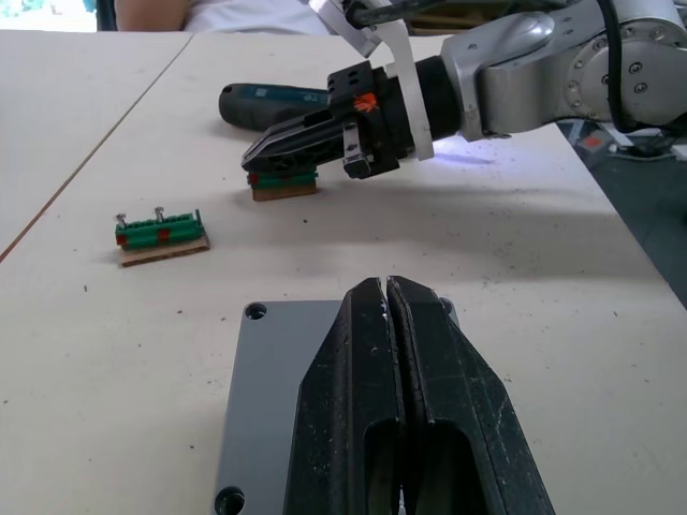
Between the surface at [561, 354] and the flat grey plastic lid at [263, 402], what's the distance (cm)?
15.2

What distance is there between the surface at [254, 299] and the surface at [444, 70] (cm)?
16.8

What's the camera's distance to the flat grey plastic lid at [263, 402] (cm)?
12.6

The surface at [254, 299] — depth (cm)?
22.6

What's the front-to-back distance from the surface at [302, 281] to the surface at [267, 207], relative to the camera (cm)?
4.7

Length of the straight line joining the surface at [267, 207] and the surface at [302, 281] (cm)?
7.1

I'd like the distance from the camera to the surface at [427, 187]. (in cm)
30.3

